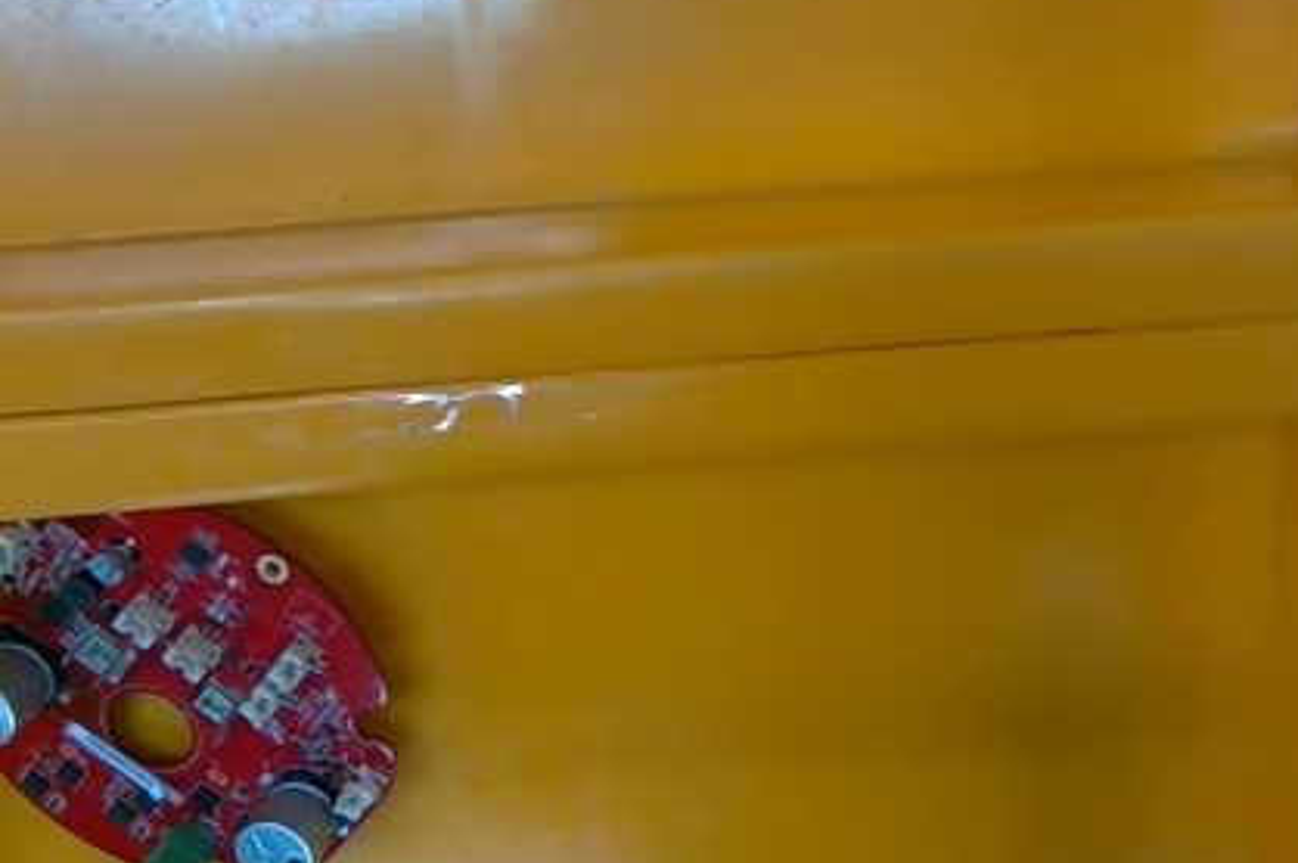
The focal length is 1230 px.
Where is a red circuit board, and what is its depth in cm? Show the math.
Position in the image: (262, 672)
Opposite edges: (57, 693), (386, 693)
Size in pixels = 386 - 57 = 329 px
Physical size ≈ 6.9 cm
Depth = focal length · physical size / size in pixels = 1230 · 6.9 / 329 = 25.8 cm
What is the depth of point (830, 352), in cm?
17.3
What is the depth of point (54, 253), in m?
0.217
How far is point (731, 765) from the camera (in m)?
0.265
